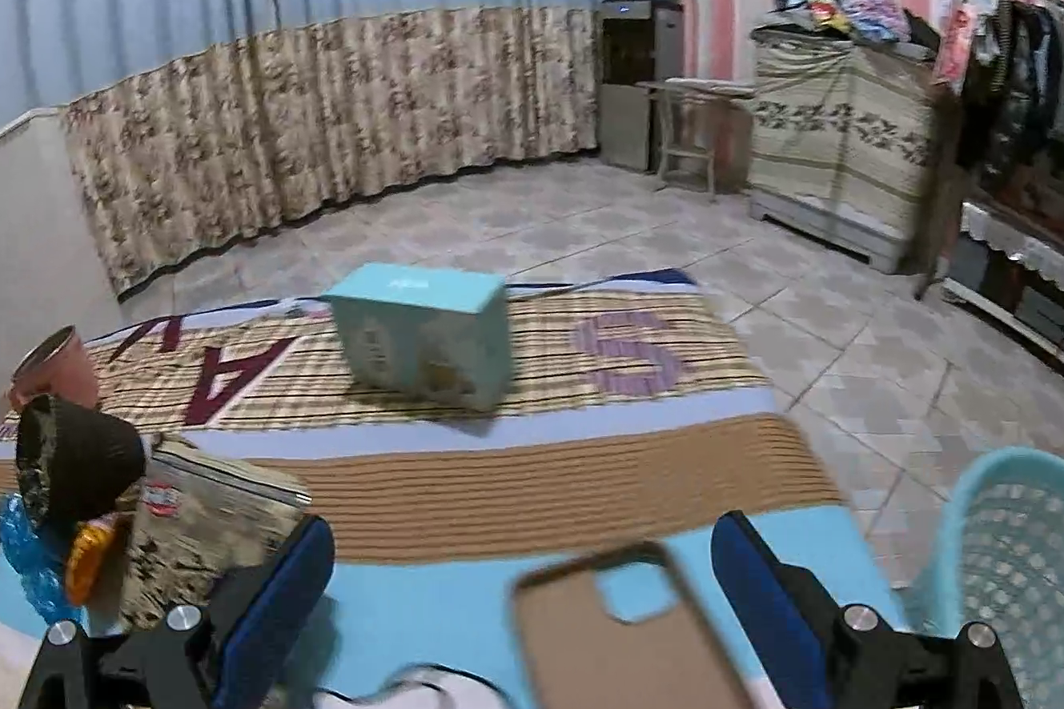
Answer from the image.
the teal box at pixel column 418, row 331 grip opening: 8 cm
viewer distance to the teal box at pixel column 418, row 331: 28 cm
